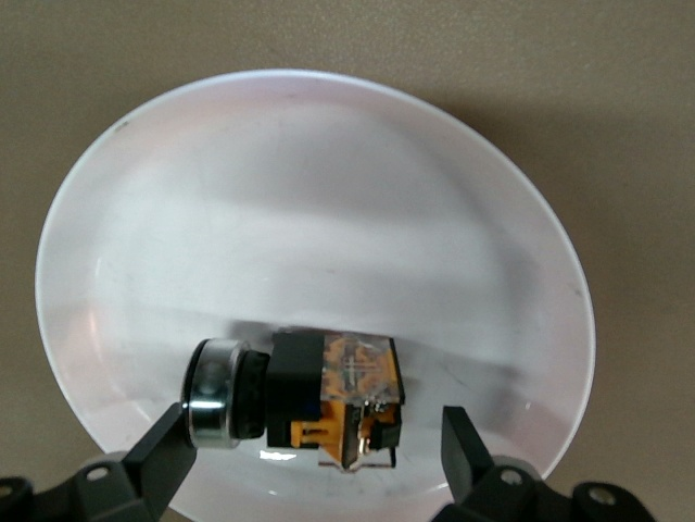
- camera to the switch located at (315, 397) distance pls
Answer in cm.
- 12.3 cm
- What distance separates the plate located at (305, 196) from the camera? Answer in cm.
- 13.5 cm
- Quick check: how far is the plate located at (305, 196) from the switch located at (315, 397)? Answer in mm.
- 62 mm
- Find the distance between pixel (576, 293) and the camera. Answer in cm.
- 12.0 cm
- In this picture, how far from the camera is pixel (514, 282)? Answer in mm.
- 133 mm
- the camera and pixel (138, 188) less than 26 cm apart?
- yes
